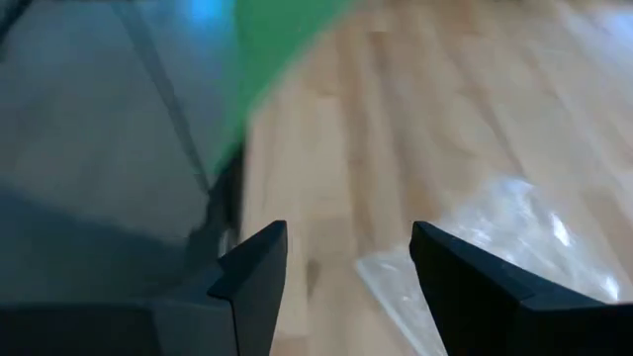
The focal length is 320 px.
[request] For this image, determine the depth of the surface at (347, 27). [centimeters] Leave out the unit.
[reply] 43.6
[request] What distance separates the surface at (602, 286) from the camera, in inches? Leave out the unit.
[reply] 10.0
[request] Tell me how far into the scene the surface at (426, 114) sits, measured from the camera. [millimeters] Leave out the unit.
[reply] 352
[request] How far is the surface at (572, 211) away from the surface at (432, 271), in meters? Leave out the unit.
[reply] 0.283
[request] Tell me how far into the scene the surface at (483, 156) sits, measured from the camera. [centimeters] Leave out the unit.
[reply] 32.3
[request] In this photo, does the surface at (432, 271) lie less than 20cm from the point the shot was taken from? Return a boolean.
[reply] true
